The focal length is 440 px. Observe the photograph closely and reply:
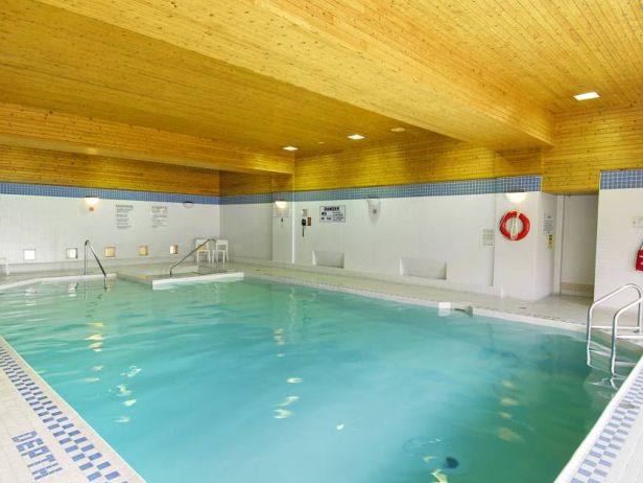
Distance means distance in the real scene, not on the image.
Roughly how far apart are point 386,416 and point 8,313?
18.5ft

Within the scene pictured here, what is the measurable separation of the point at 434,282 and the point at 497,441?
5507mm

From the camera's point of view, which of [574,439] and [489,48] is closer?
[574,439]

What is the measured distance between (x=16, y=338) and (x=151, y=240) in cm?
746

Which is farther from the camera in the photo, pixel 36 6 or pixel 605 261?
pixel 605 261

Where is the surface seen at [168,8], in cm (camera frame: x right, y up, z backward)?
(-92, 140, -270)

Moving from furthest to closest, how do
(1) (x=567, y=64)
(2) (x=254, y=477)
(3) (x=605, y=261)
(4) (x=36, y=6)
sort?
(3) (x=605, y=261)
(1) (x=567, y=64)
(4) (x=36, y=6)
(2) (x=254, y=477)

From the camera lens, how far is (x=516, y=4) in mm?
3328

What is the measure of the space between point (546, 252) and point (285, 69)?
5.77 meters

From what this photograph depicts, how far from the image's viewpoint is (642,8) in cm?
335

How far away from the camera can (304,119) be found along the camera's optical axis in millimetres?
7231

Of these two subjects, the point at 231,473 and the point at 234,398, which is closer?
the point at 231,473

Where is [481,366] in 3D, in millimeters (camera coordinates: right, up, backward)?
(1573, -1222, -4307)

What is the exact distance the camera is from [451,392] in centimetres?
371

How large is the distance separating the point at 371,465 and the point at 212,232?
38.0 ft

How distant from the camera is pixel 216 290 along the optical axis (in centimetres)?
867

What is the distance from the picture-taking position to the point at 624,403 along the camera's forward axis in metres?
3.02

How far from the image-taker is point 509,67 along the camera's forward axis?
466cm

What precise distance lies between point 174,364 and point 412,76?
348 centimetres

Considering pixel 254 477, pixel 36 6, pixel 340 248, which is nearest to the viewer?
pixel 254 477

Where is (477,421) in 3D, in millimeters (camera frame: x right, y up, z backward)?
(1134, -1305, -3188)

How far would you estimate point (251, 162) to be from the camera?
401 inches

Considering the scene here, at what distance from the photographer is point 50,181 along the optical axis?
10418mm
